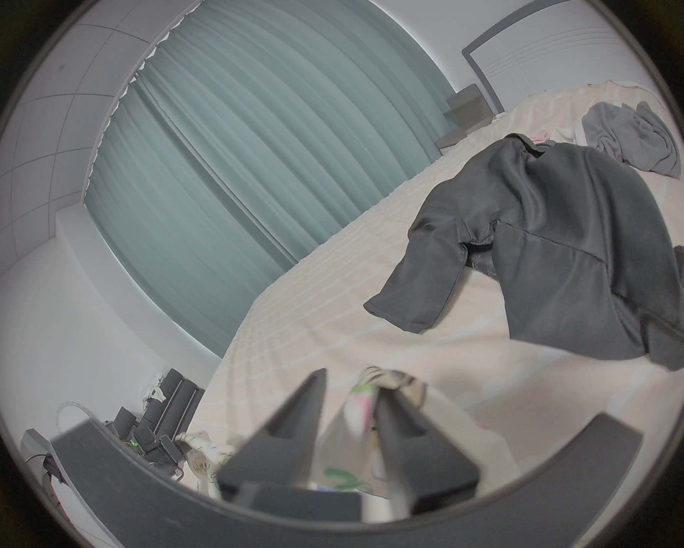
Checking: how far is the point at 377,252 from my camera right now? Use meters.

0.482

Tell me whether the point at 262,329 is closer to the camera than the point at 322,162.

Yes.

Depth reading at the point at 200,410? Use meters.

0.492

